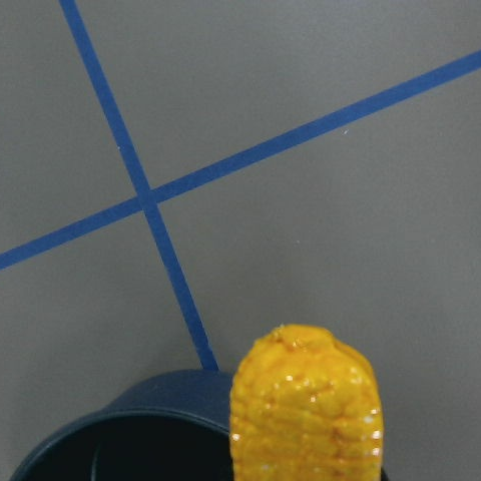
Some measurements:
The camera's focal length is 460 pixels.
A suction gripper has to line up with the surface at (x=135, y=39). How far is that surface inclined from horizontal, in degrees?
0°
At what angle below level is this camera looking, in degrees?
79°
